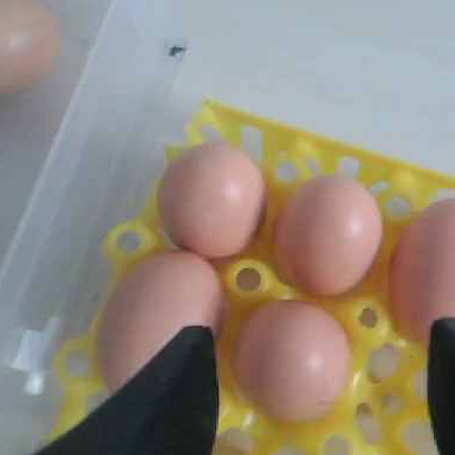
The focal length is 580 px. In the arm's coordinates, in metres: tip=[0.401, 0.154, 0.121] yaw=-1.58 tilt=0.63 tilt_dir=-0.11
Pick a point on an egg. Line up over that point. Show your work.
Egg: pixel (290, 358)
Spot straight below the gripper: (297, 366)
Offset right in the image: about -0.003 m
Offset up in the image: about 0.002 m
Image right, in the arm's axes = (cos(yaw), sin(yaw)) = (cos(-1.58), sin(-1.58)) = (-0.009, -1.000)
Image up, in the arm's axes = (-sin(yaw), cos(yaw)) = (1.000, -0.009)
Move = offset right * image right + offset up * image up = -0.003 * (-0.009, -1.000) + 0.002 * (1.000, -0.009) = (0.002, 0.003) m
Target = tip + move = (0.401, 0.154) + (0.002, 0.003) = (0.403, 0.157) m
Length of the move = sqrt(0.002^2 + 0.003^2) = 0.004 m
Lined up before moving (within 0.02 m)? 0.004 < 0.02, so yes
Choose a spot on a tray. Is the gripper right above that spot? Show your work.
Tray: pixel (216, 122)
Spot straight below the gripper: (297, 366)
Offset right in the image: about -0.036 m
Offset up in the image: about 0.106 m
Image right, in the arm's axes = (cos(yaw), sin(yaw)) = (cos(-1.58), sin(-1.58)) = (-0.009, -1.000)
Image up, in the arm's axes = (-sin(yaw), cos(yaw)) = (1.000, -0.009)
Move = offset right * image right + offset up * image up = -0.036 * (-0.009, -1.000) + 0.106 * (1.000, -0.009) = (0.106, 0.035) m
Target = tip + move = (0.401, 0.154) + (0.106, 0.035) = (0.507, 0.189) m
Length of the move = sqrt(0.106^2 + 0.035^2) = 0.112 m
Lined up (within 0.02 m)? 0.112 >= 0.02, so no
